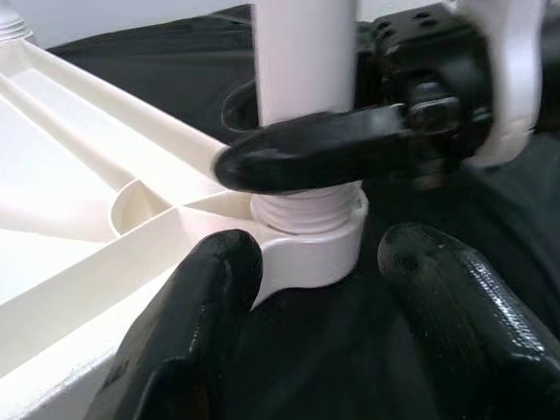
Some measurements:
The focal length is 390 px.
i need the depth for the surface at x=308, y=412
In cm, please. Close to 13.0 centimeters.
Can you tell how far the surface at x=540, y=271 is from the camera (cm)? That's 17.2 centimeters.
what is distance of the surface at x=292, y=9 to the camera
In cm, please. Close to 10.6 centimeters.
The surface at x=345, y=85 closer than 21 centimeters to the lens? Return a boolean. True
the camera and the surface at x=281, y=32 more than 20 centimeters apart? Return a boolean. False
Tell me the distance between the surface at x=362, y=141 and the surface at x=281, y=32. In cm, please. It comes to 3.8 centimeters.
